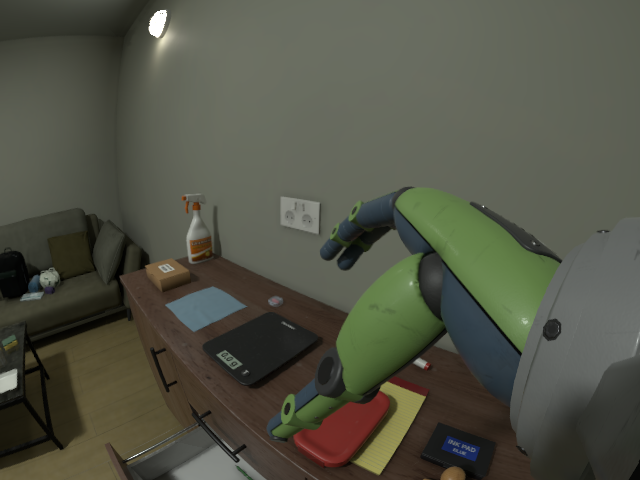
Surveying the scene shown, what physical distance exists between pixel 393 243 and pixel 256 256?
51.3 centimetres

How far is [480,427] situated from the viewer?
1.156 feet

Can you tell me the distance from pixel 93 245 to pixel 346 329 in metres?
2.91

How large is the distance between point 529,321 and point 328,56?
736 millimetres

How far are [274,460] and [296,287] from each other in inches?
20.83

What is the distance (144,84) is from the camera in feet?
4.76

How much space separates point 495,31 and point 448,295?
59.2cm

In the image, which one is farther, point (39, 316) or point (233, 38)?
point (39, 316)

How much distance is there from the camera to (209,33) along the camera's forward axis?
35.06 inches

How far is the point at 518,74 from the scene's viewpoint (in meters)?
0.36

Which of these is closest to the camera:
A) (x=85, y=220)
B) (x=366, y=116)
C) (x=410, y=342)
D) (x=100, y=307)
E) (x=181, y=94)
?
(x=410, y=342)

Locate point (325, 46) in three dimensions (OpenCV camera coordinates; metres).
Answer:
(0.014, -0.497, 0.598)

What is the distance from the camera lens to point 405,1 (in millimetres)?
442

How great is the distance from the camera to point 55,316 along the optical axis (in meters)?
1.28

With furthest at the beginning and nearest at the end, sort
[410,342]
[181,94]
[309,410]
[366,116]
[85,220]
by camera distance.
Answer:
[85,220], [181,94], [366,116], [309,410], [410,342]

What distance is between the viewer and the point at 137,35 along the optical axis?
1530 mm

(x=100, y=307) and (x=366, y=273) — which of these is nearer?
(x=366, y=273)

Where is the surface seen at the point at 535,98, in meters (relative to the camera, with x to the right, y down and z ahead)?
(0.391, -0.257, 0.354)

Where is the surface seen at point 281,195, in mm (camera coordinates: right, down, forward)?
(-113, -131, 808)

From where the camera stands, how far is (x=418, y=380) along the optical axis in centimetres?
48.7

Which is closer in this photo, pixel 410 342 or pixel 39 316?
pixel 410 342

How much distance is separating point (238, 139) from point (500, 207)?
0.81 m

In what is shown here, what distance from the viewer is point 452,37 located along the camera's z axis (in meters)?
0.41
